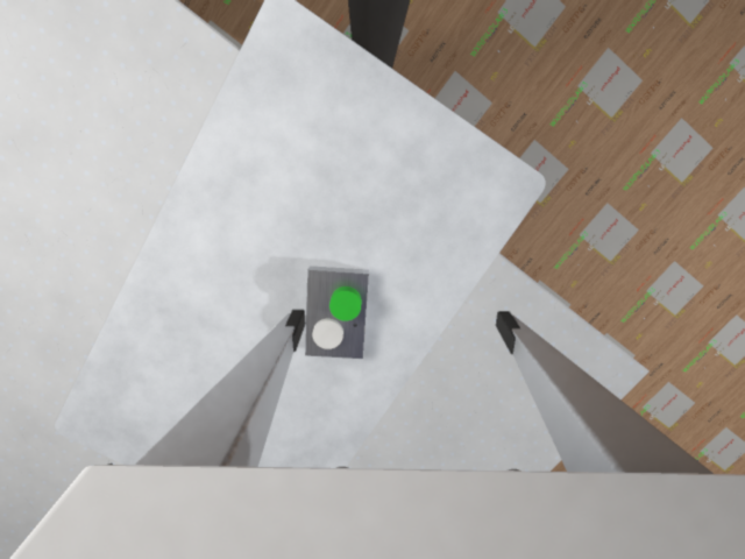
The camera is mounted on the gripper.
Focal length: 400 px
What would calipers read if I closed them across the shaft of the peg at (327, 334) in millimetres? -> 32
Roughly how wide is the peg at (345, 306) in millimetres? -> 32
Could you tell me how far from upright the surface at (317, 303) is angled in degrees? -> 90
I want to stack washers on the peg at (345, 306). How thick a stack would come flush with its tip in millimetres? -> 17
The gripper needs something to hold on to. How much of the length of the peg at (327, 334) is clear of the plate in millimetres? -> 7
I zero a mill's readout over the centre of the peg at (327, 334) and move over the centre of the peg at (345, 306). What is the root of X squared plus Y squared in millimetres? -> 40
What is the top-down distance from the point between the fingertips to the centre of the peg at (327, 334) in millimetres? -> 114
